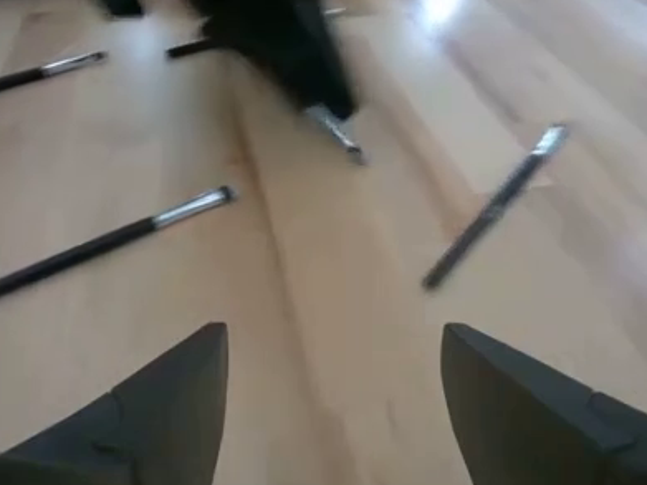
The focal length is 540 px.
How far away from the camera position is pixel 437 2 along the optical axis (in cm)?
41.1

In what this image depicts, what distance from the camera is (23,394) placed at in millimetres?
165

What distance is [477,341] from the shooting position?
0.097 meters

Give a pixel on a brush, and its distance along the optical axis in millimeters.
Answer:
[62, 260], 204 millimeters

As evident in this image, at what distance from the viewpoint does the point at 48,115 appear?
0.282 metres

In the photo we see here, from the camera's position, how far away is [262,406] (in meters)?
0.168

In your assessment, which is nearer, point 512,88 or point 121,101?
point 121,101

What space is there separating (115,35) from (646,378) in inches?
13.86

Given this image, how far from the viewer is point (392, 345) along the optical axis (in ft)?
0.614

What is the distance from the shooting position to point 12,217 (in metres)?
0.224

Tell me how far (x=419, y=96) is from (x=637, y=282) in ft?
0.498

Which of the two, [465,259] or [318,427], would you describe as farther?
[465,259]

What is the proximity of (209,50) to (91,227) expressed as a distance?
0.555ft

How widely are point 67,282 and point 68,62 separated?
0.183 m

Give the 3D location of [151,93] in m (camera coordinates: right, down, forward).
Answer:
(-0.099, -0.085, 0.302)

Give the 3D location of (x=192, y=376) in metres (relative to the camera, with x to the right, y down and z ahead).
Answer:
(-0.019, 0.019, 0.076)

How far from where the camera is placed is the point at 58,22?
0.366m

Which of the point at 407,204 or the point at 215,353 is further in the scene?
the point at 407,204
